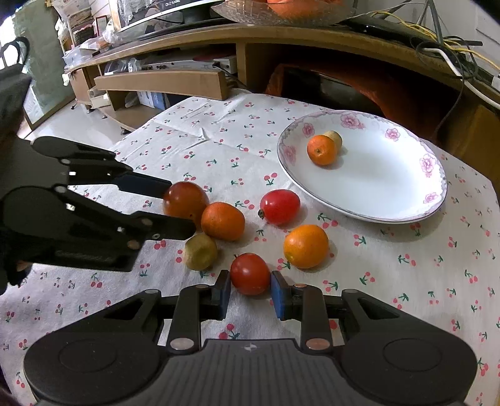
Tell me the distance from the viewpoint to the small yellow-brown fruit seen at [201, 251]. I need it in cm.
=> 17.1 centimeters
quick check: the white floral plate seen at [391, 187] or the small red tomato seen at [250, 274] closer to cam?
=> the small red tomato
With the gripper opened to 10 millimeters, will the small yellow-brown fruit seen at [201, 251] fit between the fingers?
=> no
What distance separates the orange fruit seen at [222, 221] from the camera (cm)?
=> 17.6 centimeters
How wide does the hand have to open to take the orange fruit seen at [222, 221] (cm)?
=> 3.5 centimeters
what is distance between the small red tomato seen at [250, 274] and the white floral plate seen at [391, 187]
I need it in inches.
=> 6.9 inches
